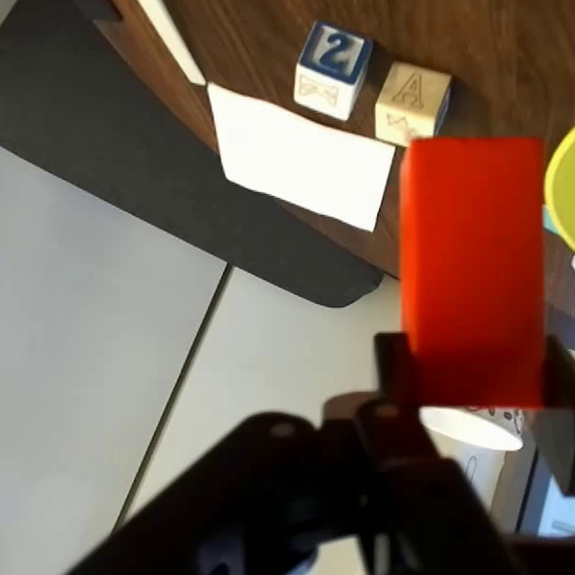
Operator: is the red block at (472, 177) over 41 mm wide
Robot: No.
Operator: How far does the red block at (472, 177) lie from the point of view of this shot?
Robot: 157 mm.
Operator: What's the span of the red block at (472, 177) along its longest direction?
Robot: 59 mm.
